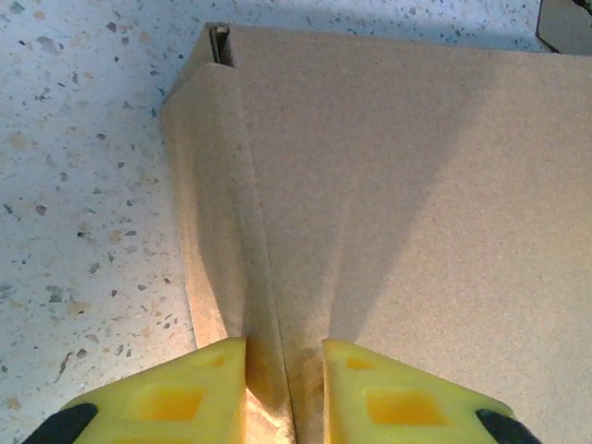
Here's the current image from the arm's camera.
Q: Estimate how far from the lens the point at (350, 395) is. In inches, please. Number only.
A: 2.7
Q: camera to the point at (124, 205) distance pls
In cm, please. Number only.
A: 11.0
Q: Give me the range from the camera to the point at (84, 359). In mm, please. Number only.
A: 104
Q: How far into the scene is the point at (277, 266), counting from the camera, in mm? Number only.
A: 89
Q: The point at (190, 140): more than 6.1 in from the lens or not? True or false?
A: false
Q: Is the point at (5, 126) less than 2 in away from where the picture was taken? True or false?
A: false
